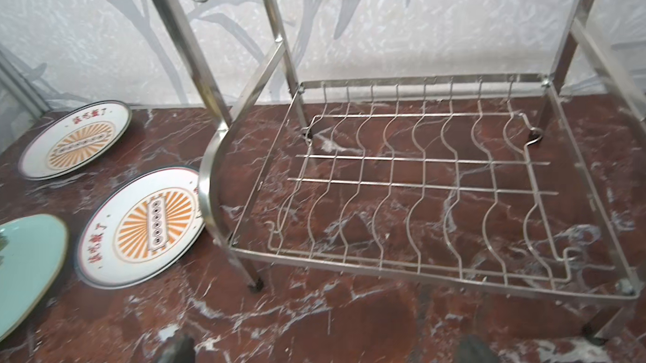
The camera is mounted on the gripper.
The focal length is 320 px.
**Is the dish rack at (406, 184) on the left or right of the gripper as seen in the photo?**
Easy: right.

**Looking down the gripper's axis, how far ahead of the tips is the dish rack at (406, 184)?**
28.9cm forward.

